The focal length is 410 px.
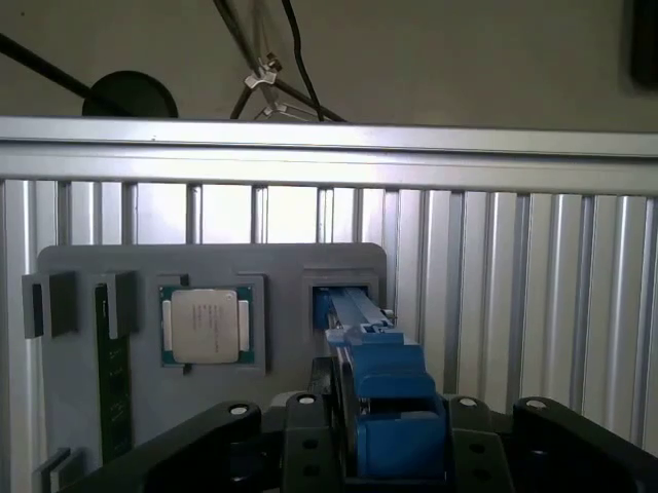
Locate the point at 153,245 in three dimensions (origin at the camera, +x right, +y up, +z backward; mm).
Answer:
(-103, 4, -239)

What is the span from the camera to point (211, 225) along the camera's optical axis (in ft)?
0.804

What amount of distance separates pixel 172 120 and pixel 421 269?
176 millimetres

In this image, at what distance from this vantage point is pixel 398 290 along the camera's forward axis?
246 millimetres

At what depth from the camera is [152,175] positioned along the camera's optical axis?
244 mm

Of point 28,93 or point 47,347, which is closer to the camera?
point 47,347

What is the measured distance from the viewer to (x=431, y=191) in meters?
0.246

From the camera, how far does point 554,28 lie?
105.6cm

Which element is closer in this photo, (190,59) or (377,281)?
(377,281)

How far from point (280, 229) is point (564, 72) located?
113.6cm

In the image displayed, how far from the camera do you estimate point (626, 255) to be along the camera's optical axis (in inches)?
9.80

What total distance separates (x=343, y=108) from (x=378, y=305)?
91.2 centimetres

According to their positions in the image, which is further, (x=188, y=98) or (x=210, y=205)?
(x=188, y=98)

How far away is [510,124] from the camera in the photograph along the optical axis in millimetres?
1061

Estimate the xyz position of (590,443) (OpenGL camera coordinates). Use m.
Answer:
(0.061, -0.044, -0.093)

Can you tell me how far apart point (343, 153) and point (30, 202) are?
0.632ft

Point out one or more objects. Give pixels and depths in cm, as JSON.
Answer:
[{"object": "memory stick", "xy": [114, 381], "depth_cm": 22.6}, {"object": "processor chip", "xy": [207, 325], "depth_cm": 22.6}]

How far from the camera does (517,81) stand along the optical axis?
1057 mm
